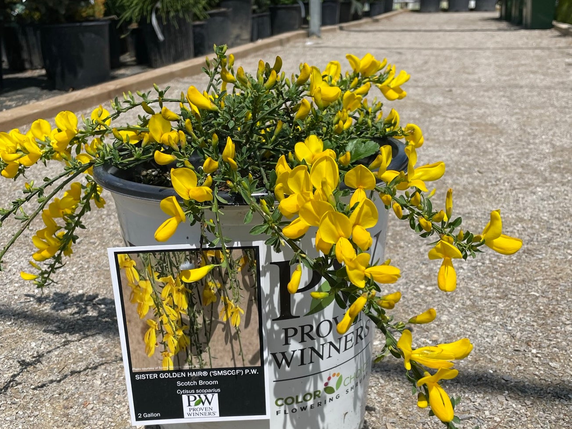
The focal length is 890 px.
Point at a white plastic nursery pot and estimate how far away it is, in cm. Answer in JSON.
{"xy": [293, 346], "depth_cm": 65.4}
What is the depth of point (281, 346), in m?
0.652
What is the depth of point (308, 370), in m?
0.664
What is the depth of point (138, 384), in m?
0.662
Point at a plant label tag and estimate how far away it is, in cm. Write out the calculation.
Pixel: (193, 332)
Edge pixels: (171, 245), (213, 420)
Apparent span = √((213 - 171)² + (420 - 245)²) = 180 px
Real span ≈ 13.1 cm
Distance = focal length · real span / apparent span = 890 · 13.1 / 180 = 64.8 cm
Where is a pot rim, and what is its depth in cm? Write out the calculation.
Pixel: (159, 193)
Edge pixels: (97, 183), (406, 157)
Apparent span = √((406 - 97)² + (183 - 157)²) = 310 px
Real span ≈ 22.0 cm
Distance = focal length · real span / apparent span = 890 · 22.0 / 310 = 63.2 cm
